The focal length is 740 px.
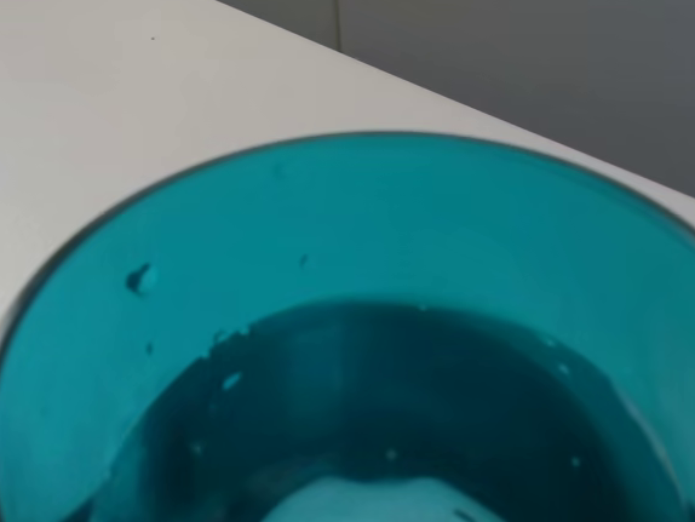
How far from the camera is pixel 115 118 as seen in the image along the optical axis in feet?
1.025

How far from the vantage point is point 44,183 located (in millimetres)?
282

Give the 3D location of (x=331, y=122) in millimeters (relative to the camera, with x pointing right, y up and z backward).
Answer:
(-7, 56, -300)

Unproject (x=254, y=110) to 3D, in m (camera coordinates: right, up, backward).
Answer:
(-0.039, 0.063, -0.310)

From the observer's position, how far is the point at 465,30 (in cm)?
42.9

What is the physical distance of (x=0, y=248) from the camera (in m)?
0.255

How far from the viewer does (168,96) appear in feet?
1.057

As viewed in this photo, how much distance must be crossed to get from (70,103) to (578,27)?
25.0 cm

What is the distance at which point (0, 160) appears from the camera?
29.4 cm

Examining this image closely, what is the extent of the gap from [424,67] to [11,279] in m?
0.299

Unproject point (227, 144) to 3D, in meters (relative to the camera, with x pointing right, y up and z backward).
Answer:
(-0.048, 0.046, -0.293)

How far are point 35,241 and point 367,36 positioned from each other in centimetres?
28.9

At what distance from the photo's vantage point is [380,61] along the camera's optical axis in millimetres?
485

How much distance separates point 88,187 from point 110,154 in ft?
0.068

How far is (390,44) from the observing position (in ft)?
1.547

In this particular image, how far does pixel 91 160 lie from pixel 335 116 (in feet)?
0.321

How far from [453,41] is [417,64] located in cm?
3.4

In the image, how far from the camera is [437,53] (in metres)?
0.451
